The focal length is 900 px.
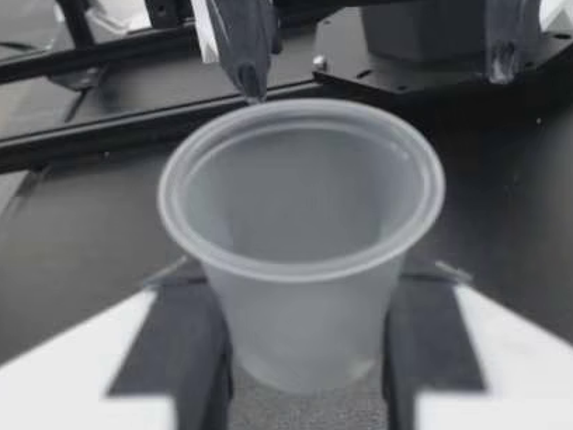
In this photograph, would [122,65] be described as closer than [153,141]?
No

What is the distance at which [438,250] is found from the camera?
462 millimetres

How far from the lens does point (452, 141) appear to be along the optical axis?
56.0cm

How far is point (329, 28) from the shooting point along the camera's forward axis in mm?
676

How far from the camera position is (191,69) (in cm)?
77.3

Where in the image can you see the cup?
(301,238)

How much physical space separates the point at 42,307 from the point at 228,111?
0.696 ft

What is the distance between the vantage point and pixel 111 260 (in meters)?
0.536

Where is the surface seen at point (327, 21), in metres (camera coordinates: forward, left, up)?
(0.687, -0.031, 0.146)

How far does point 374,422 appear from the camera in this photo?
368 millimetres

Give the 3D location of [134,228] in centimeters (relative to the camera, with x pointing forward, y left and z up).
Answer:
(56.5, 9.6, -0.8)

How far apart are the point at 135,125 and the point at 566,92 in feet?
0.994

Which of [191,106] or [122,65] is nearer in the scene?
[191,106]

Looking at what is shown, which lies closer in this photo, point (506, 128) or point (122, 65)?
point (506, 128)

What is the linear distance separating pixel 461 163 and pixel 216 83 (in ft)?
0.870

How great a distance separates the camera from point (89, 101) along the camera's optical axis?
76.8cm

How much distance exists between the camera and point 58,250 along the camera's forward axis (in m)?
0.563
